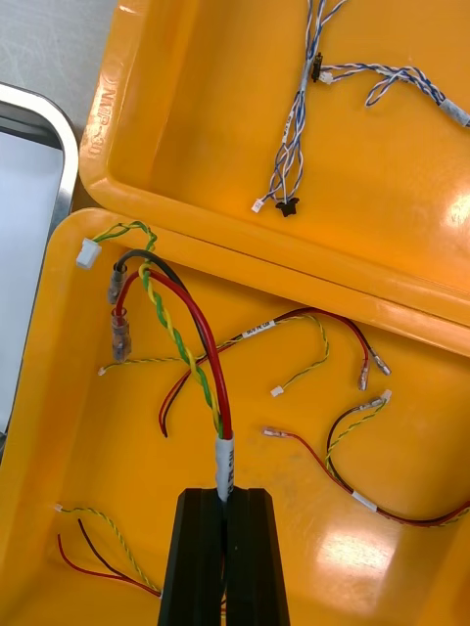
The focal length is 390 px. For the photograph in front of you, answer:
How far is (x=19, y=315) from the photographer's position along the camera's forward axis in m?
0.278

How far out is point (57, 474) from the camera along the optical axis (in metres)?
0.290

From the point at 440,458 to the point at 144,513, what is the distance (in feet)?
0.748

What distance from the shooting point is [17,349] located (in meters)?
0.282

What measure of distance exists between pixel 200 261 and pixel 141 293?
8.5 cm

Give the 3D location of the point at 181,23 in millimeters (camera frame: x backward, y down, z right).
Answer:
(-235, -178, -28)

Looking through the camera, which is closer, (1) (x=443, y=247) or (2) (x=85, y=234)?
(2) (x=85, y=234)

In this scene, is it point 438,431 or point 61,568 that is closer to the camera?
point 438,431

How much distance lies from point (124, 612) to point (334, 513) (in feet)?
0.593

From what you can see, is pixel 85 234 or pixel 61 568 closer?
pixel 85 234

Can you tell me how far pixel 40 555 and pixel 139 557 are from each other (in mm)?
78

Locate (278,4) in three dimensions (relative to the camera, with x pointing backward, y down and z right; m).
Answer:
(-0.237, -0.192, 0.032)

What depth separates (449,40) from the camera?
9.23 inches

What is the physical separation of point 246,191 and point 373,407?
0.574 ft

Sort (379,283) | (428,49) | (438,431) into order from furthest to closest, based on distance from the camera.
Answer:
(438,431)
(428,49)
(379,283)

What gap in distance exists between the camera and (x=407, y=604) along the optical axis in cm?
30.5

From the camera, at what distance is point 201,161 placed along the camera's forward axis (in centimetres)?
25.6

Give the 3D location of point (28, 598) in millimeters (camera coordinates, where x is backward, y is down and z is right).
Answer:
(-285, 213, -148)

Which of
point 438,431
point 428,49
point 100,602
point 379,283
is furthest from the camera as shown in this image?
point 100,602

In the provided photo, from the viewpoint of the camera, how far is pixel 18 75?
0.253 metres

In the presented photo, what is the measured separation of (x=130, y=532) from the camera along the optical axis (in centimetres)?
30.5

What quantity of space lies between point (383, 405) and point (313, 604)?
0.585 feet

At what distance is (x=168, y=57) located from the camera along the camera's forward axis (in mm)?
231
